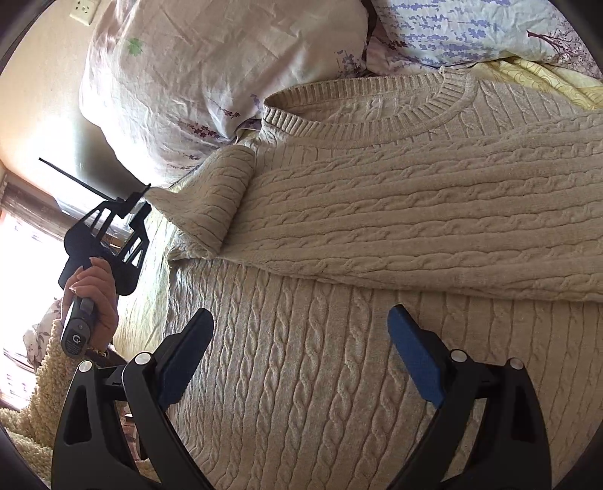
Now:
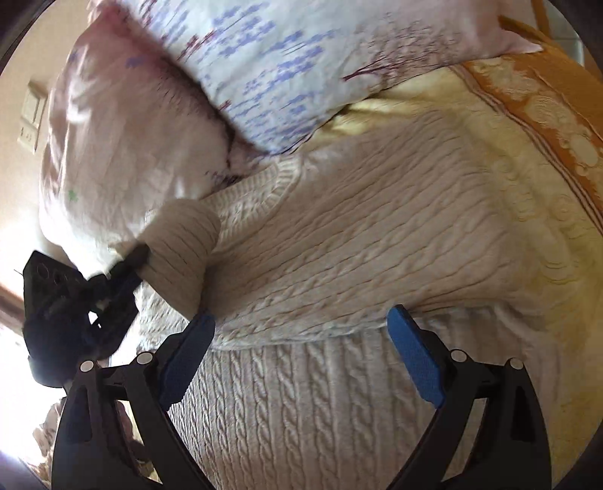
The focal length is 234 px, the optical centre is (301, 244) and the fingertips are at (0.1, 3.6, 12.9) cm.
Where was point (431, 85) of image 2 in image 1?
out of view
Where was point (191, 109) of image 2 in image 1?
out of view
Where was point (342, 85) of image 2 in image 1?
[525, 37]
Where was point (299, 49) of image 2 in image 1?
out of view
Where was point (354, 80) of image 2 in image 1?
[536, 40]
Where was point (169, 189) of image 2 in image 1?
[284, 55]
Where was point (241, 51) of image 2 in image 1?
out of view
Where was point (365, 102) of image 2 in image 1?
[533, 64]
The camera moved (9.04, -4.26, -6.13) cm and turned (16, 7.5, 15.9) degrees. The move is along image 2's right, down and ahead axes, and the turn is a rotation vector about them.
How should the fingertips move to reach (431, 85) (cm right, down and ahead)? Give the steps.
Same point in image 1: out of view, so can't triangulate
Depth by eye ≈ 17.0 cm
Right of the camera ≈ 13.5 cm
Down from the camera ≈ -16.4 cm
Offset = (right, down, depth) - fingertips = (13.5, -16.4, 17.0) - (0.1, 3.6, 12.9) = (13.4, -20.0, 4.1) cm
Would closing now pinch that exact spot? no
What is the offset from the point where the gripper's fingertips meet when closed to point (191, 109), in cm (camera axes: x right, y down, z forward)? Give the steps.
Same point in image 1: out of view, so can't triangulate
Depth by eye ≈ 22.8 cm
Right of the camera ≈ -13.5 cm
Down from the camera ≈ -16.6 cm
Offset = (right, down, depth) - fingertips = (-13.5, -16.6, 22.8) - (0.1, 3.6, 12.9) = (-13.6, -20.2, 9.9) cm
Would closing now pinch that exact spot? no
